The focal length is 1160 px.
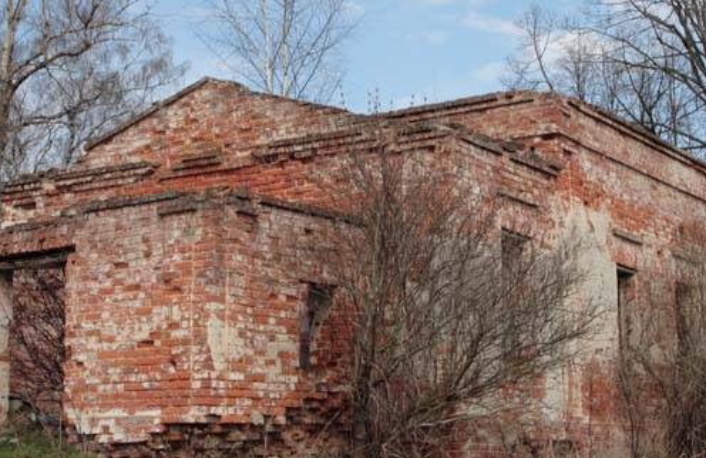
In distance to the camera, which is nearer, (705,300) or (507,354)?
(507,354)

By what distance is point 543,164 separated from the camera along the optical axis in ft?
49.3

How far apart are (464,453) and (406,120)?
5.14 m

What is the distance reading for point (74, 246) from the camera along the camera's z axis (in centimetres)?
1257

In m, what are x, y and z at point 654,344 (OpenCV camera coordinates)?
(4.20, 1.62, 16.32)

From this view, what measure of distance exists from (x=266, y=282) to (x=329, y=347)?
1.14 m

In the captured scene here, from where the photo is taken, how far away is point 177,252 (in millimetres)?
11721

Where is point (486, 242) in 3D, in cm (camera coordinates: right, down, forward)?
(137, 14, 1198)

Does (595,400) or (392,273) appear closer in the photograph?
(392,273)

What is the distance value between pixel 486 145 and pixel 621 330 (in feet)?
15.2

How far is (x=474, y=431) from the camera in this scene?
12772mm

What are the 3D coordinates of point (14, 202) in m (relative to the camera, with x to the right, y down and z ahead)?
(-5.19, -0.40, 17.62)

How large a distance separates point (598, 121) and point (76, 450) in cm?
875

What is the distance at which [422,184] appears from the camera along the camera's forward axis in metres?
11.6

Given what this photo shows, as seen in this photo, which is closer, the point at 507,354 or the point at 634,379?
the point at 507,354

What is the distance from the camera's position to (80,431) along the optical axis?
1196cm

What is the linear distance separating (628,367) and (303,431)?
3.42m

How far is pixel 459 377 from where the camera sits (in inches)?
439

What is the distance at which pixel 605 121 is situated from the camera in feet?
54.9

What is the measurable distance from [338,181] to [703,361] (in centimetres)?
541

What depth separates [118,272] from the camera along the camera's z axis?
1210cm
